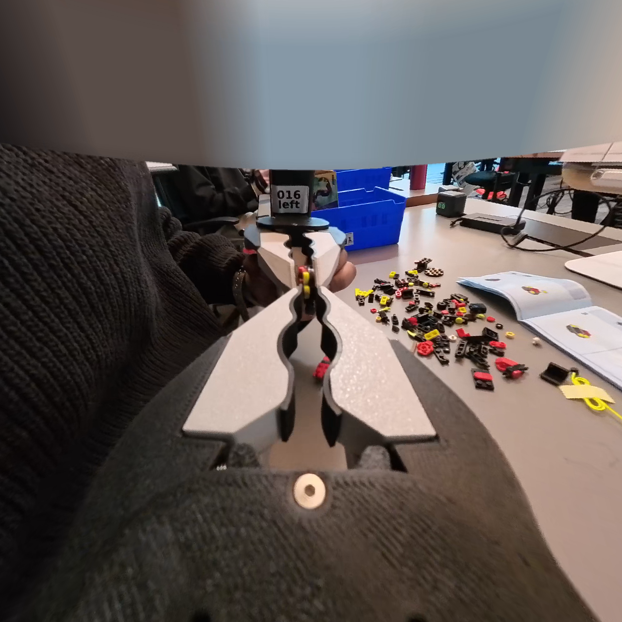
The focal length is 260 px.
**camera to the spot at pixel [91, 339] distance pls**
Roughly 13.6cm.

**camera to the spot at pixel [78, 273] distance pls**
Roughly 12.9cm.

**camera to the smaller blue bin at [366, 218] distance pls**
Roughly 57.5cm.

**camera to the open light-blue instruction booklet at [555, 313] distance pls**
Roughly 33.9cm.

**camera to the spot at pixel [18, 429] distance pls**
Roughly 10.0cm.

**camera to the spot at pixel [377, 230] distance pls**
Roughly 59.8cm.

